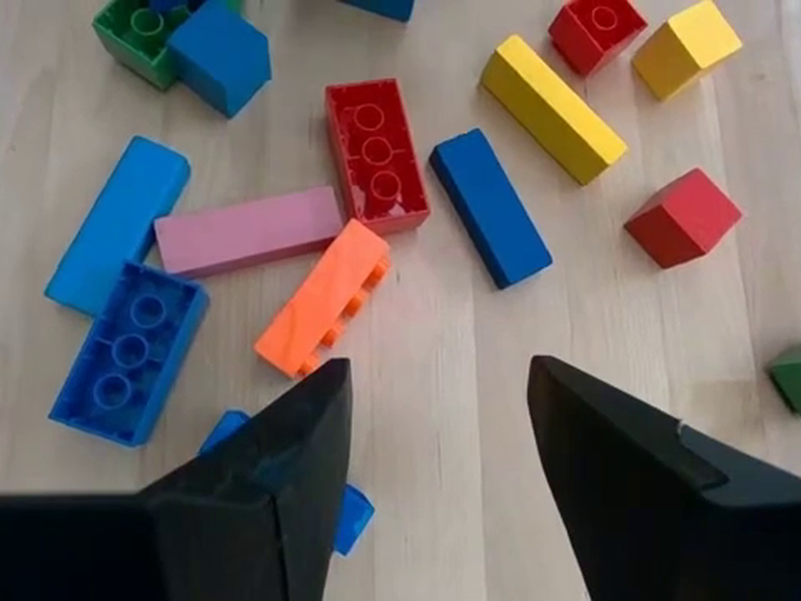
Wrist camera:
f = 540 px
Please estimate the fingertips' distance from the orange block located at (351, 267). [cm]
11
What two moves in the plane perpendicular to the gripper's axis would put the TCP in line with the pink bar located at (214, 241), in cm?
left by 8; up by 0
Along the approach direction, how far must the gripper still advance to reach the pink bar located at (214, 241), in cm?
12
